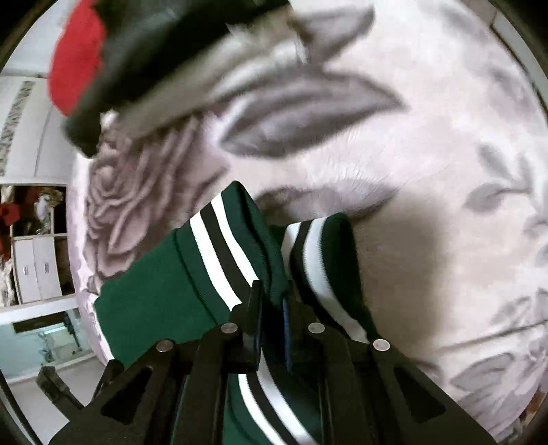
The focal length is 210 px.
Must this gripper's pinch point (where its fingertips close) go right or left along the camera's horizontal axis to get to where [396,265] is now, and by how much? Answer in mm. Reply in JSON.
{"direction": "right", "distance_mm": 103}

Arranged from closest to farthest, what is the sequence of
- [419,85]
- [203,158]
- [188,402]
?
[188,402] → [419,85] → [203,158]

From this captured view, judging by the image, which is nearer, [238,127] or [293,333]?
[293,333]

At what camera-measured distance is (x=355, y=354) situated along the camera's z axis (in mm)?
65

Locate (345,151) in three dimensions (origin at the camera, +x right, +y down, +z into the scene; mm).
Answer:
(63, -71, 174)

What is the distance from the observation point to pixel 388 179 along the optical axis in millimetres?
161

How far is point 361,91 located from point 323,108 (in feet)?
0.148

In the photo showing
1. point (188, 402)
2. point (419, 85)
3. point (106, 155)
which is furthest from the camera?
point (106, 155)

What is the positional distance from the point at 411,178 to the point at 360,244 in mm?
75

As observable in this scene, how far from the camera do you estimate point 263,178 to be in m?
0.204

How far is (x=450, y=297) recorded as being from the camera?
0.455ft

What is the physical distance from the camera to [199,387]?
4.5cm

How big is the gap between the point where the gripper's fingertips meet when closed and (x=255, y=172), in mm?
125

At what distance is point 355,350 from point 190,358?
0.204 ft

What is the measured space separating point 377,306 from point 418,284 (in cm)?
4.3

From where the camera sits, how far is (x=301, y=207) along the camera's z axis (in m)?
0.190

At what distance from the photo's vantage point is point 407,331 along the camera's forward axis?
149 mm

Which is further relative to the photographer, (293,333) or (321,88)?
(321,88)

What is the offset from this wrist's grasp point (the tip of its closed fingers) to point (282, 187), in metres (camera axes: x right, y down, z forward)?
(0.006, -0.077, 0.068)

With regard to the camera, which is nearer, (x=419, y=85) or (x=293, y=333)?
(x=293, y=333)

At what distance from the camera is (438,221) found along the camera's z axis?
145mm

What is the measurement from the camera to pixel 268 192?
202 millimetres

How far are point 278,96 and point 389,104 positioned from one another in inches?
4.44

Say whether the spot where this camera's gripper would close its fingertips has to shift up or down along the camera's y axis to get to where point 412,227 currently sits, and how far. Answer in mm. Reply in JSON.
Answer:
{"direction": "up", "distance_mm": 39}

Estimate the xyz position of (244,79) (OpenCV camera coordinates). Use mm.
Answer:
(-33, -159, 180)

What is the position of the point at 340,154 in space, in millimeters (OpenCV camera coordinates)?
(58, -69, 176)

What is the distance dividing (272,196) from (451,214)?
0.172m
